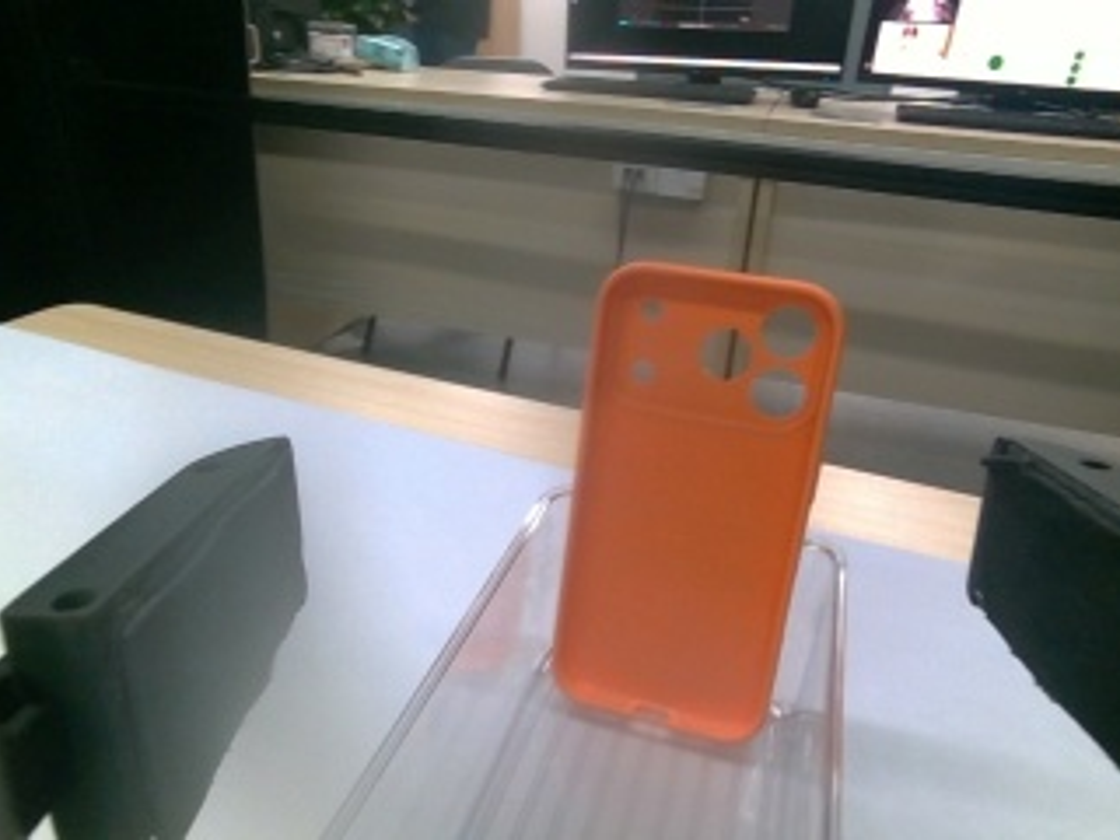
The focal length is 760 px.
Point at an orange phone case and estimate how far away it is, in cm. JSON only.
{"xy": [715, 341], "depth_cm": 23.6}
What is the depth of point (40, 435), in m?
0.413
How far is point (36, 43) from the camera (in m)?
1.202
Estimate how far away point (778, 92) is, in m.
1.577
